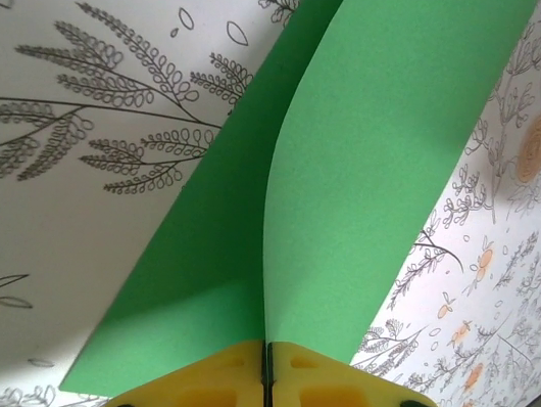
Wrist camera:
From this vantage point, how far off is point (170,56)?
8.6 cm

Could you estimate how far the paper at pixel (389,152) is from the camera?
13.2 cm

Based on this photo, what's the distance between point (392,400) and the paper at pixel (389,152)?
8.7 cm

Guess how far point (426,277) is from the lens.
19.0 cm

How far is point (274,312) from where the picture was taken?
11.8 cm

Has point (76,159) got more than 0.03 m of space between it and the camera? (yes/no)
Yes

